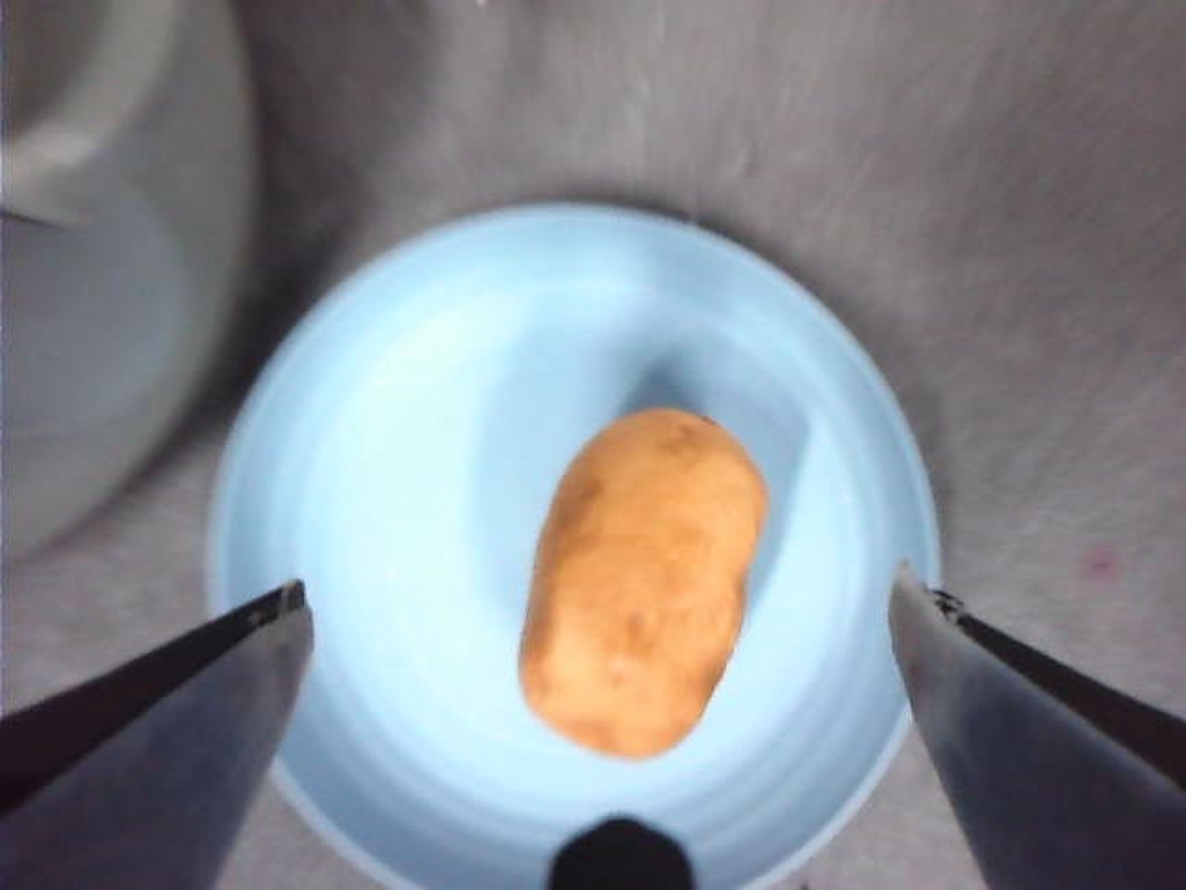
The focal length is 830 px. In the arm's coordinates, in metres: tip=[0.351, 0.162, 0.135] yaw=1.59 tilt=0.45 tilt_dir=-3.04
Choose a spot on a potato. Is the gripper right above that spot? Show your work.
Potato: at (649, 542)
Spot straight below the gripper: (615, 570)
Gap right in the image ≈ 0.008 m
Gap up in the image ≈ 0.007 m
Image right, in the arm's axes = (cos(yaw), sin(yaw)) = (cos(1.59), sin(1.59)) = (-0.019, 1.000)
Image up, in the arm's axes = (-sin(yaw), cos(yaw)) = (-1.000, -0.019)
Move = gap right * image right + gap up * image up = 0.008 * (-0.019, 1.000) + 0.007 * (-1.000, -0.019) = (-0.007, 0.008) m
Goal = tip + move = (0.351, 0.162) + (-0.007, 0.008) = (0.344, 0.170) m
Distance to move = sqrt((-0.007)^2 + 0.008^2) = 0.011 m
Lined up (within 0.02 m)? 0.011 < 0.02, so yes
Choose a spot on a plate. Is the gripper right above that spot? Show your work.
Plate: at (410, 431)
Spot straight below the gripper: (615, 570)
Gap right in the image ≈ -0.063 m
Gap up in the image ≈ 0.037 m
Image right, in the arm's axes = (cos(yaw), sin(yaw)) = (cos(1.59), sin(1.59)) = (-0.019, 1.000)
Image up, in the arm's axes = (-sin(yaw), cos(yaw)) = (-1.000, -0.019)
Move = gap right * image right + gap up * image up = -0.063 * (-0.019, 1.000) + 0.037 * (-1.000, -0.019) = (-0.036, -0.064) m
Goal = tip + move = (0.351, 0.162) + (-0.036, -0.064) = (0.315, 0.098) m
Distance to move = sqrt((-0.036)^2 + (-0.064)^2) = 0.073 m
Lined up (within 0.02 m)? 0.073 >= 0.02, so no
